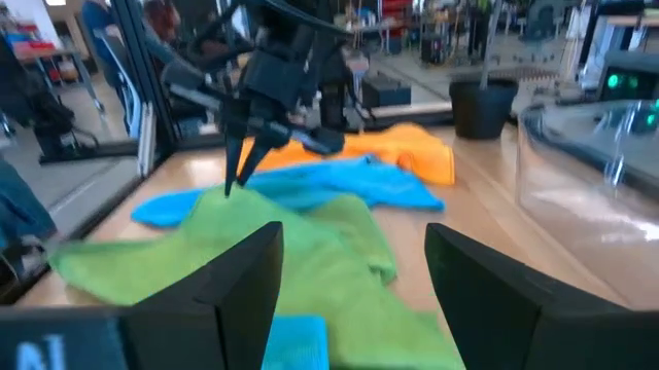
What's the approach distance from the fingertips to the lime green towel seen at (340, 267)? Roughly is fine.
Answer:
186 millimeters
Is the lime green towel left or right of the gripper, and by how much? Roughly is fine.
Answer:
2 millimeters to the left
